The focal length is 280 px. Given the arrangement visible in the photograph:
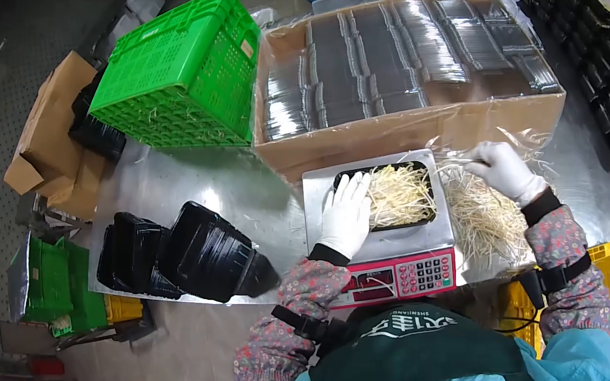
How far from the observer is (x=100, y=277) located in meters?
0.659

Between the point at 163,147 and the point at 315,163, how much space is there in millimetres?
689

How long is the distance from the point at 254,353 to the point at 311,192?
358mm

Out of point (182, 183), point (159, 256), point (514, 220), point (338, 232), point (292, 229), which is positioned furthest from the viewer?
point (182, 183)

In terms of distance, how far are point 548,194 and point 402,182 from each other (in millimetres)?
252

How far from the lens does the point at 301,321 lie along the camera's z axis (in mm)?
387

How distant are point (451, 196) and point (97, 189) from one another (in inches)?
58.44

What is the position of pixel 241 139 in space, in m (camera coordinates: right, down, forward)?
(-0.190, -0.154, 0.815)

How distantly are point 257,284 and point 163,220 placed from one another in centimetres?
41.9

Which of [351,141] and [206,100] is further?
[206,100]

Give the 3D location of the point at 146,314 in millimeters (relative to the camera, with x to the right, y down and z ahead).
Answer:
(-1130, 848, 1591)

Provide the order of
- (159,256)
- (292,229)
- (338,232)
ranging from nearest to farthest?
(338,232), (159,256), (292,229)

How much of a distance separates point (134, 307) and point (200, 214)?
1.423m

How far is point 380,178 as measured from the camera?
493 millimetres

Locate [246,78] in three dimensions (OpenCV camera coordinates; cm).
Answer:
(-17.9, -33.1, 77.7)

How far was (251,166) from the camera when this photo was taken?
830 mm

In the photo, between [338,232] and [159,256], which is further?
[159,256]

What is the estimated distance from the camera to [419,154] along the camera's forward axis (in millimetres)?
561

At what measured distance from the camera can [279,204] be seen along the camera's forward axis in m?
0.761

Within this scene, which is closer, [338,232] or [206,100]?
[338,232]

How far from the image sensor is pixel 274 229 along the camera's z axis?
741 millimetres

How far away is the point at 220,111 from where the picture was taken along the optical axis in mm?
707

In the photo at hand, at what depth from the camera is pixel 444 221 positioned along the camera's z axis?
0.510m
